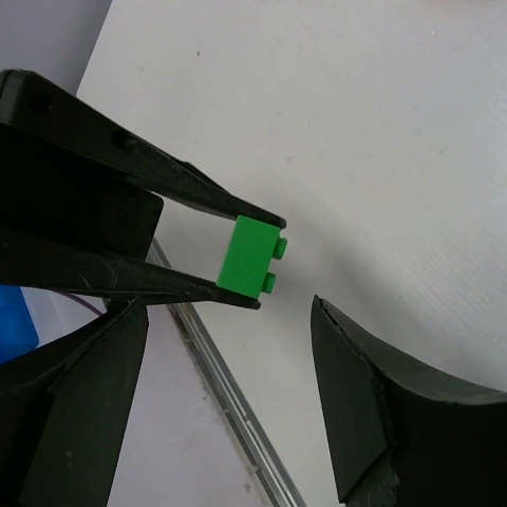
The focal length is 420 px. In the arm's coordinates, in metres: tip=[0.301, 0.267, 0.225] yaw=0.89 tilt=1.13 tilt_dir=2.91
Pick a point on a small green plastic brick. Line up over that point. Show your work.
Small green plastic brick: at (257, 242)
Spot straight below the gripper: (430, 297)
Error right in the picture ≈ -0.009 m
Error up in the picture ≈ 0.026 m
Picture right, in the arm's axes = (cos(yaw), sin(yaw)) = (cos(0.89), sin(0.89)) = (0.629, 0.777)
Picture up, in the arm's axes = (-sin(yaw), cos(yaw)) = (-0.777, 0.629)
Move = error right × picture right + error up × picture up = -0.009 × (0.629, 0.777) + 0.026 × (-0.777, 0.629) = (-0.026, 0.009) m
New position = tip + move = (0.301, 0.267) + (-0.026, 0.009) = (0.275, 0.276) m
Length of the move = √((-0.026)² + 0.009²) = 0.028 m
Already lined up (within 0.02 m)? 0.028 ≥ 0.02, so no
